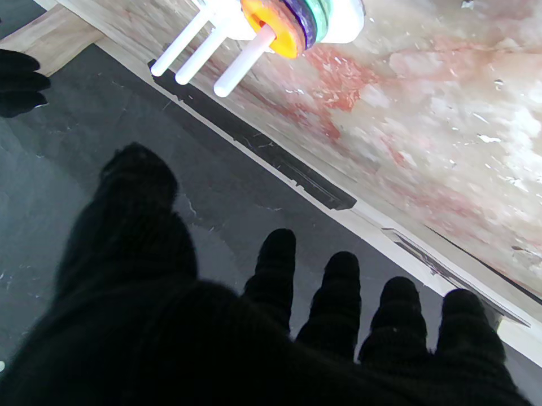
Can you tell me which is farther away, the point at (x=357, y=235) or the point at (x=357, y=72)? -> The point at (x=357, y=235).
Can you tell me which is farther away, the point at (x=203, y=164) or the point at (x=401, y=88)? -> The point at (x=203, y=164).
Can you tell me which is farther away, the point at (x=404, y=225) or the point at (x=453, y=62)? -> The point at (x=404, y=225).
How far is the point at (x=376, y=64) from where the picture was taken? Round it. -> 21 cm.
